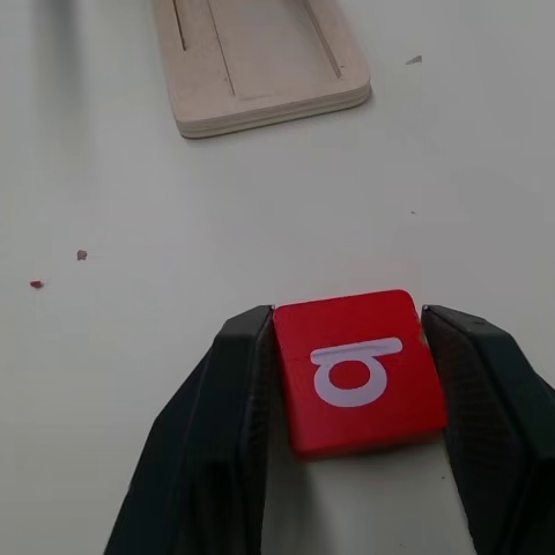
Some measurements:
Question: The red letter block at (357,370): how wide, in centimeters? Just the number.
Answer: 3.0

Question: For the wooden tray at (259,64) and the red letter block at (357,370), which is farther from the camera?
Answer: wooden tray

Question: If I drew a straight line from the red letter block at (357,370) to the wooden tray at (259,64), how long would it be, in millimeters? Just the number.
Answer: 106

